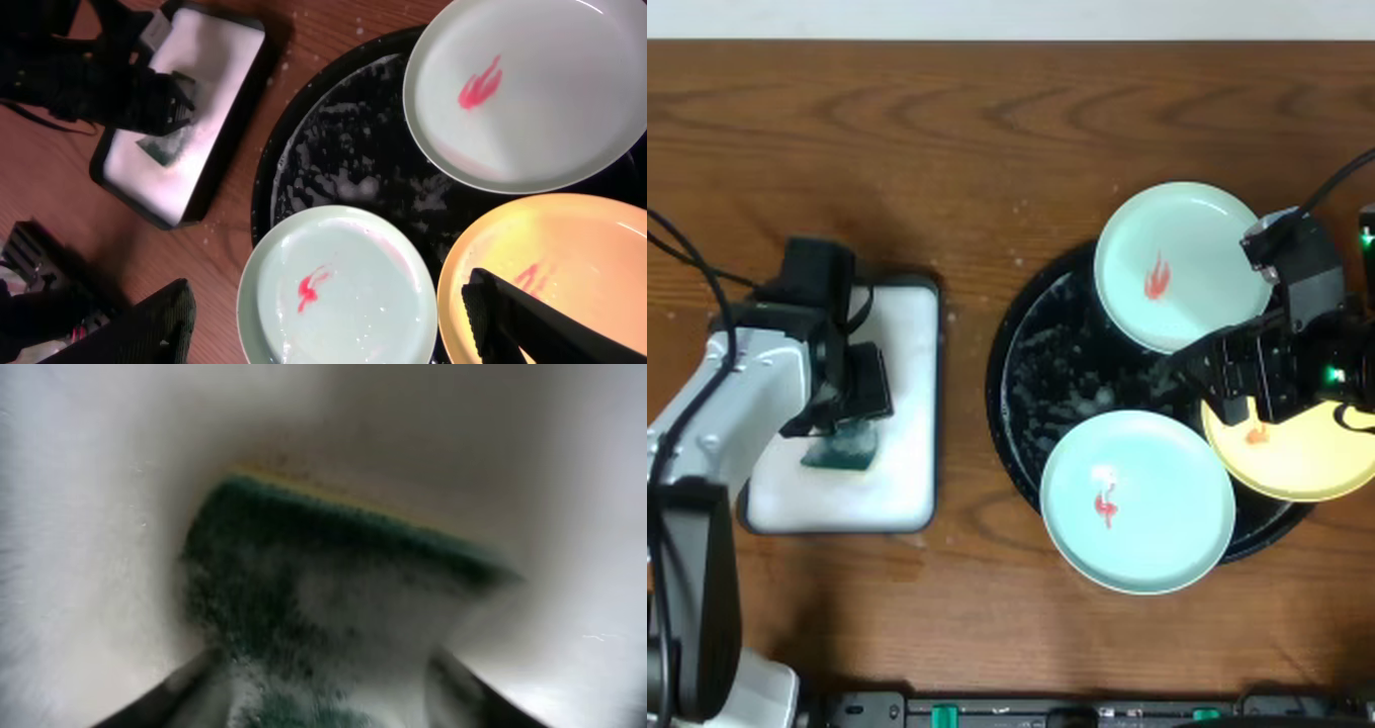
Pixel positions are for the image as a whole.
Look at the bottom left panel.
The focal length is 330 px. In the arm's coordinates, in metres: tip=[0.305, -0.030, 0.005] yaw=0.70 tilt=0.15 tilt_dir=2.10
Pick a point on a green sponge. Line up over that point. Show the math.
Green sponge: at (333, 596)
Where the gripper would land: (321, 663)
Error right in the image ≈ 0.004 m
Error up in the image ≈ 0.023 m
Image right, in the arm's axes = (cos(yaw), sin(yaw)) = (cos(0.70), sin(0.70)) = (0.765, 0.644)
Image up, in the arm's axes = (-sin(yaw), cos(yaw)) = (-0.644, 0.765)
Move = error right * image right + error up * image up = 0.004 * (0.765, 0.644) + 0.023 * (-0.644, 0.765) = (-0.012, 0.020) m
New position = tip + move = (0.305, -0.030) + (-0.012, 0.020) = (0.293, -0.010) m
Length of the move = sqrt((-0.012)^2 + 0.020^2) = 0.023 m
Already lined up (within 0.02 m)? 0.023 >= 0.02, so no
